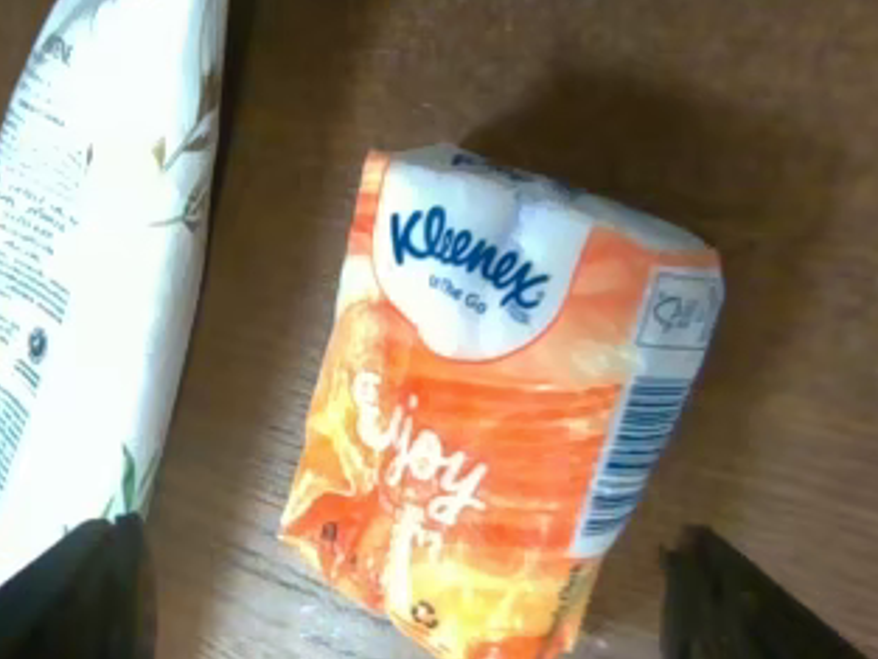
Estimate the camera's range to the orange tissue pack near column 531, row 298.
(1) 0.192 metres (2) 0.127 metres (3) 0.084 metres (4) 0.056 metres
2
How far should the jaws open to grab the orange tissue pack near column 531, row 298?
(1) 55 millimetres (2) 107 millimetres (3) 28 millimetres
1
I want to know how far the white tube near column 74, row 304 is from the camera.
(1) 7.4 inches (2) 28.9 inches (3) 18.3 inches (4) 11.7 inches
1
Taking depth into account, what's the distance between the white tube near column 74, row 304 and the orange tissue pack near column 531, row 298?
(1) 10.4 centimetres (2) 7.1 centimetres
1
